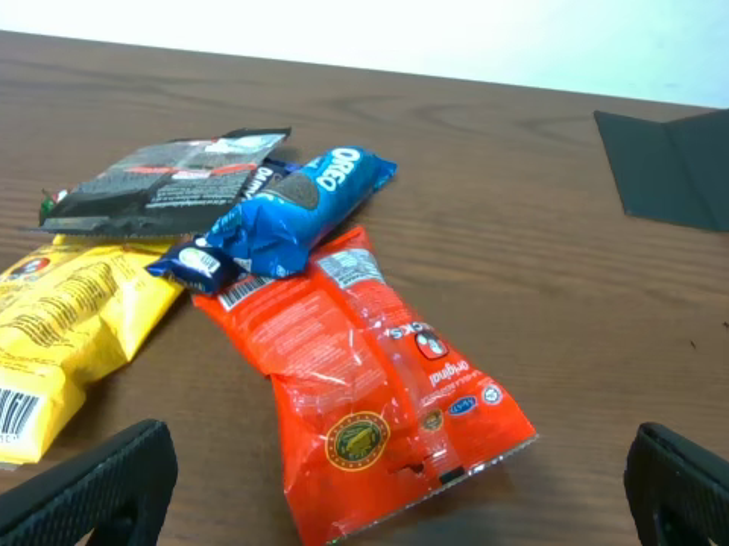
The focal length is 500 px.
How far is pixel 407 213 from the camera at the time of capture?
0.379 m

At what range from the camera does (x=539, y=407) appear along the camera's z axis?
0.860 ft

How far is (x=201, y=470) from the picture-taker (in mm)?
228

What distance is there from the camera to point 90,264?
0.846 ft

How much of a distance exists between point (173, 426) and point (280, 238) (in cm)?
10.5

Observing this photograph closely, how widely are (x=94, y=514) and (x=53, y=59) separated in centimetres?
58.6

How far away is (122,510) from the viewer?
0.084 meters

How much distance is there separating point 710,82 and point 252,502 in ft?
2.251

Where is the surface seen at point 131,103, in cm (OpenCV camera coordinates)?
(-21.5, -15.7, 46.9)

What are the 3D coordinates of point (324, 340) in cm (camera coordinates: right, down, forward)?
(-1.9, 3.2, 23.4)

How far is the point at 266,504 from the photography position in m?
0.219

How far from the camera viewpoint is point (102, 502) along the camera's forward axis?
0.077 m

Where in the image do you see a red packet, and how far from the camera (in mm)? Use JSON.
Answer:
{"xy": [365, 372], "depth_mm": 224}

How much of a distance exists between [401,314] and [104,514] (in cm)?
18.0

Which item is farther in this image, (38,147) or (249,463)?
(38,147)

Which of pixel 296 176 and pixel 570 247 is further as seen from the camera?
pixel 570 247

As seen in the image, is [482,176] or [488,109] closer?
[482,176]

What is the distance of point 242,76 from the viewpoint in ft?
1.743
